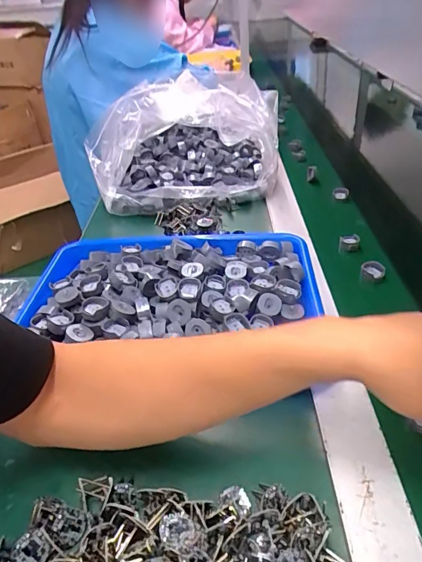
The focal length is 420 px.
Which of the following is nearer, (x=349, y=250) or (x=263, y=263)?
(x=263, y=263)

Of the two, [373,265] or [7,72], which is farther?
[7,72]

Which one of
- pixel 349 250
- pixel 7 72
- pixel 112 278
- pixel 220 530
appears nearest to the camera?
pixel 220 530

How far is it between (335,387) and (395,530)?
0.123 meters

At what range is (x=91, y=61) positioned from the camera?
3.349 ft

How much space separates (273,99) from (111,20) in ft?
1.448

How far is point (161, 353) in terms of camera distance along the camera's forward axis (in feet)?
1.024

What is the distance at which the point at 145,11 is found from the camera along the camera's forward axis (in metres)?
1.118

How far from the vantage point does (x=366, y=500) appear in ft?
1.004

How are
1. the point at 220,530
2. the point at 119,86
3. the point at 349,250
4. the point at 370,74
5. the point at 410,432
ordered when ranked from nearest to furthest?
the point at 220,530 → the point at 410,432 → the point at 349,250 → the point at 119,86 → the point at 370,74

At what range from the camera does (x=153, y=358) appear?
313 mm

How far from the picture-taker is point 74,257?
55.1cm

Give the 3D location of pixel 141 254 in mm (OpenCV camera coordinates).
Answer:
(-87, -33, 522)

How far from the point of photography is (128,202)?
0.681m

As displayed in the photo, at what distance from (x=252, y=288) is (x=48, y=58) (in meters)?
1.001

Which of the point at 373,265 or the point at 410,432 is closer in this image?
the point at 410,432

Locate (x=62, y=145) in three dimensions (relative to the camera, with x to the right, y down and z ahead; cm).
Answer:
(-42.8, -38.9, 121.0)

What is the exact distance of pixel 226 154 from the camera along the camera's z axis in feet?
2.513

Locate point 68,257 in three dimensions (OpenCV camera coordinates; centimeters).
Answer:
(-18.7, -3.0, 55.0)

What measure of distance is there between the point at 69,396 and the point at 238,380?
12.8 cm

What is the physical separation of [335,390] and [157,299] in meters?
0.210

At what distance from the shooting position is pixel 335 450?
1.114ft
